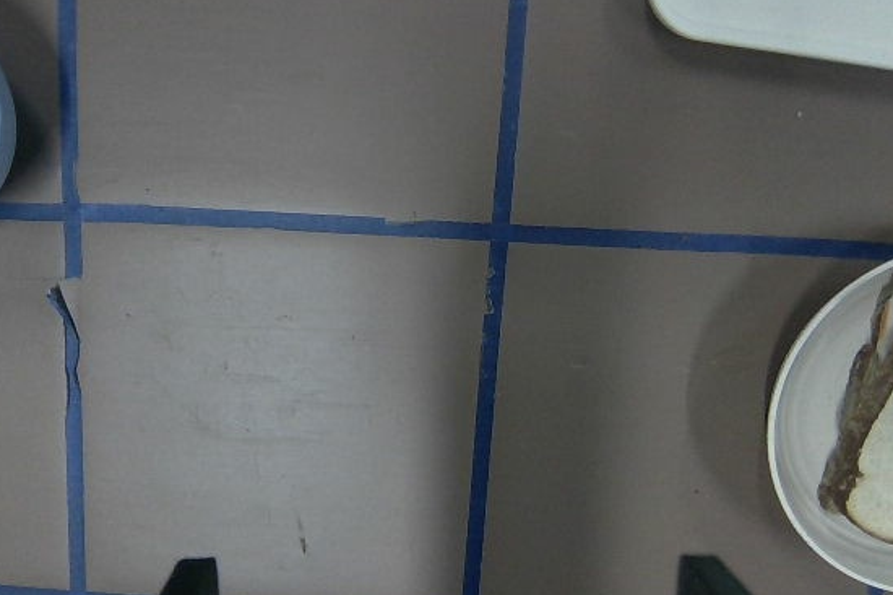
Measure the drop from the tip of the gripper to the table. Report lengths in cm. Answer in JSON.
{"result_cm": 27.4}
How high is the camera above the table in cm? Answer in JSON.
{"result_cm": 42.2}
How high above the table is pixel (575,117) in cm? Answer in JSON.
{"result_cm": 0.0}
